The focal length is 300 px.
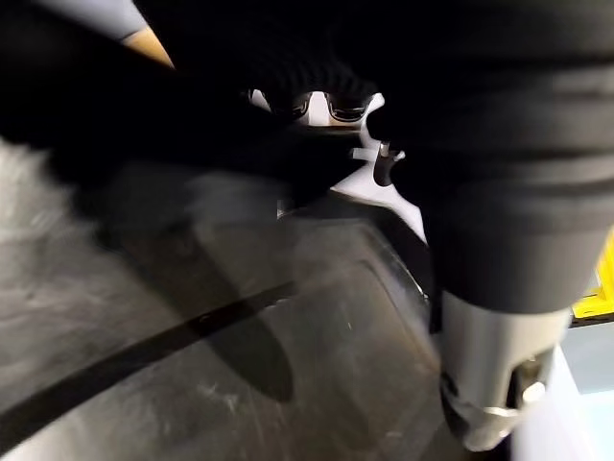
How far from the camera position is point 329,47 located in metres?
0.064

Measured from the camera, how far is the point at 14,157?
9.4 centimetres

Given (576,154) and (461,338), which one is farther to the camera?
(461,338)

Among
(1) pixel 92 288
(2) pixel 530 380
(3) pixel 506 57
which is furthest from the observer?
(1) pixel 92 288

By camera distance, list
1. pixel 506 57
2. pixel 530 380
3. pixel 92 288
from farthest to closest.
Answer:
pixel 92 288, pixel 530 380, pixel 506 57

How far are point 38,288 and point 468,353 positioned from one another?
0.120 metres

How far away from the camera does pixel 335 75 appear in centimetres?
7.3

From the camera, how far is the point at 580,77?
0.139ft

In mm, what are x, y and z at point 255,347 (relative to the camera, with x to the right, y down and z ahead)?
(-24, 41, 124)

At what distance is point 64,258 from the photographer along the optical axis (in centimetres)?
9.7

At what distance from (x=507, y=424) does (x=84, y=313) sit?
0.124 m

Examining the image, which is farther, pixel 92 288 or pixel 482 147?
pixel 92 288

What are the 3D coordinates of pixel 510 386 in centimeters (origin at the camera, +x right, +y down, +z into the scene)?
(4.5, 3.2, 7.0)

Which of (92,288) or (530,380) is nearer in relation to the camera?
(530,380)

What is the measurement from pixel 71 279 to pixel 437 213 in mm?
109

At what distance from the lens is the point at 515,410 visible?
2.87 inches

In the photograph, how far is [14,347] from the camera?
8.1cm

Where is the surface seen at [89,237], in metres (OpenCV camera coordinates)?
(-0.077, -0.004, 0.103)

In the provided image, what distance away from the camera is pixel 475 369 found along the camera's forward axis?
7.1 centimetres

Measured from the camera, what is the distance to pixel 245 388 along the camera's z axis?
11.4 centimetres

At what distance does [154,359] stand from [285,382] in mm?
52

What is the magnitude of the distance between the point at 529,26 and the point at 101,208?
126mm

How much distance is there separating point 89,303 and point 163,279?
2.3 centimetres
